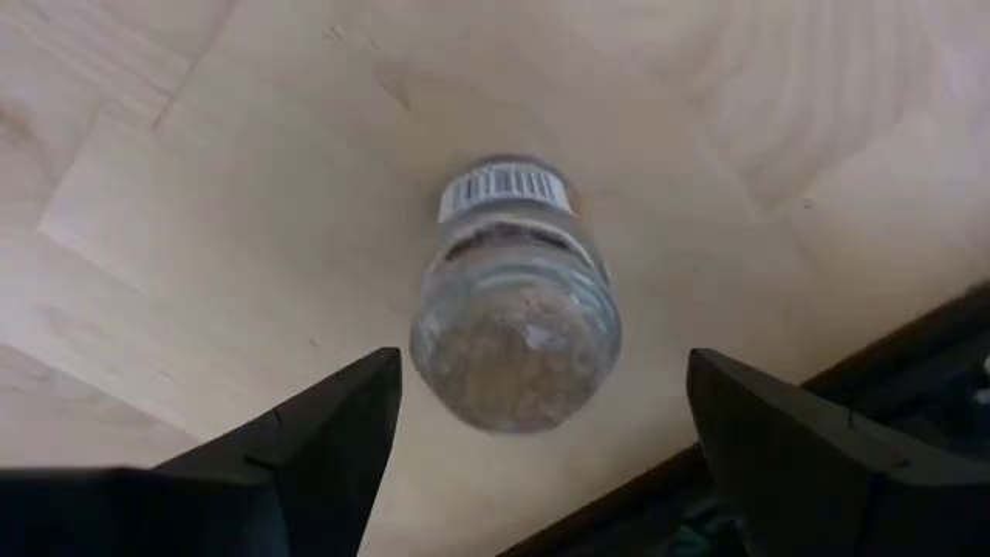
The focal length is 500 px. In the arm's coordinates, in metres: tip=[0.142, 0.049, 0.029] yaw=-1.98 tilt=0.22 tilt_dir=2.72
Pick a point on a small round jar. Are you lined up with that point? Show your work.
Small round jar: pixel (515, 316)
Going straight down, the gripper lands at: (535, 274)
Offset right in the image: about -0.007 m
Offset up in the image: about 0.027 m, ignoring height (the point only appears below the landing spot because of the viewpoint)
Image right, in the arm's axes = (cos(yaw), sin(yaw)) = (cos(-1.98), sin(-1.98)) = (-0.398, -0.917)
Image up, in the arm's axes = (-sin(yaw), cos(yaw)) = (0.917, -0.398)
Move = offset right * image right + offset up * image up = -0.007 * (-0.398, -0.917) + 0.027 * (0.917, -0.398) = (0.028, -0.004) m
Target = tip + move = (0.142, 0.049) + (0.028, -0.004) = (0.170, 0.045) m
Distance to move = sqrt(0.028^2 + (-0.004)^2) = 0.028 m
Lined up (within 0.02 m)? 0.028 >= 0.02, so no
